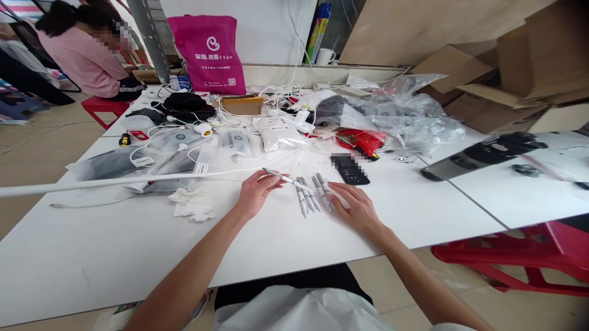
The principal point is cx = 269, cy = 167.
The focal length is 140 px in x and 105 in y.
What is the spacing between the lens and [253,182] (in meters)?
0.36

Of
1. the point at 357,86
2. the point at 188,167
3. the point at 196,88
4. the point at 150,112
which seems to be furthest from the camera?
the point at 357,86

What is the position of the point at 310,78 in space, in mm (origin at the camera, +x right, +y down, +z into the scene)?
(277, -800, 979)

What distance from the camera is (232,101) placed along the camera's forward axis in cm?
63.3

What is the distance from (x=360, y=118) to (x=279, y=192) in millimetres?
529

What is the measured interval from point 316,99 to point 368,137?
0.36 m

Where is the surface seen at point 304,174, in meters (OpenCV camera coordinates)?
(0.115, 0.032, 0.481)

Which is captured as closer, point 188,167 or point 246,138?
point 188,167

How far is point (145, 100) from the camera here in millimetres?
745

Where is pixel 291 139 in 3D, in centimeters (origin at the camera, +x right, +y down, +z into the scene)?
(7.6, -13.2, 51.9)

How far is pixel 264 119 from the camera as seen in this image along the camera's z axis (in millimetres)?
618

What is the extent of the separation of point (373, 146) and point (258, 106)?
1.741 ft

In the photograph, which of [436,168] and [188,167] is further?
[436,168]

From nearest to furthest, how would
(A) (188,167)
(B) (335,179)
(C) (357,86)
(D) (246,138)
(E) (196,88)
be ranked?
(A) (188,167), (B) (335,179), (D) (246,138), (E) (196,88), (C) (357,86)

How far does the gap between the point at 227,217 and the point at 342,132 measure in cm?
61.7

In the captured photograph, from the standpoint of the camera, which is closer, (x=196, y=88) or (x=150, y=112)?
(x=150, y=112)

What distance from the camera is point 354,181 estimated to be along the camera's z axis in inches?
18.63

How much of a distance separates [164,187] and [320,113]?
664mm

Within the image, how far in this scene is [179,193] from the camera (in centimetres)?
34.9

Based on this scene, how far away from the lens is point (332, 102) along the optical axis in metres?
0.61

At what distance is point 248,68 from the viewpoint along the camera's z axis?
833mm

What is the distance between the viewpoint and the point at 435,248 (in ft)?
3.91

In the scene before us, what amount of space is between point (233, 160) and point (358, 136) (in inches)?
19.30
